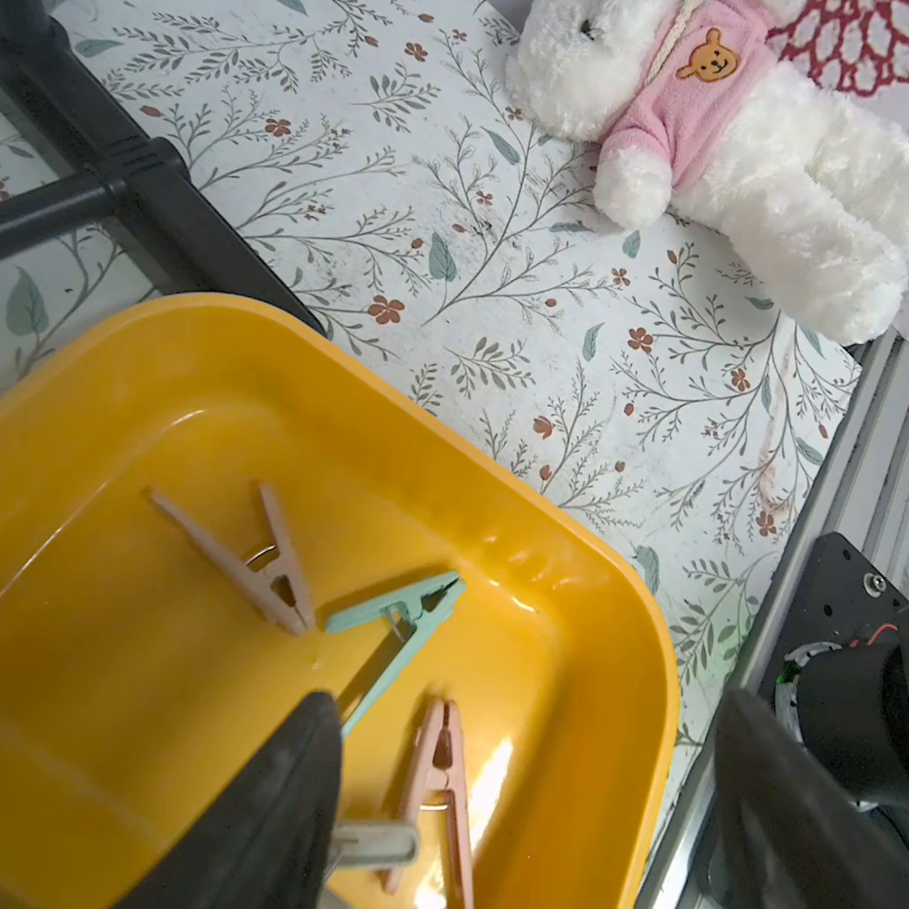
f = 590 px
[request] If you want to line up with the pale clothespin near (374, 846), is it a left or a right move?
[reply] left
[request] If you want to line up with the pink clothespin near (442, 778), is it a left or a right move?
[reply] left
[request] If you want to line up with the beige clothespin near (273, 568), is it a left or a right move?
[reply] left
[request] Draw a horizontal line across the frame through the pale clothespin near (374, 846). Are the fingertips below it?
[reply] no
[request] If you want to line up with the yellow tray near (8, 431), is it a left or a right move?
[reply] left
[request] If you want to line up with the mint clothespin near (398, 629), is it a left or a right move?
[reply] left
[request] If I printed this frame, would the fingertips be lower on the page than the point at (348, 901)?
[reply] no
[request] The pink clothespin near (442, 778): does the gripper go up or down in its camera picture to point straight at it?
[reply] down
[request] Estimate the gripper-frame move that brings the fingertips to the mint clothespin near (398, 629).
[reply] left: 0.058 m, down: 0.109 m and forward: 0.116 m
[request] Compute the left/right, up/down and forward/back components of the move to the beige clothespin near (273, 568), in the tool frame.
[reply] left: 0.106 m, down: 0.081 m and forward: 0.119 m
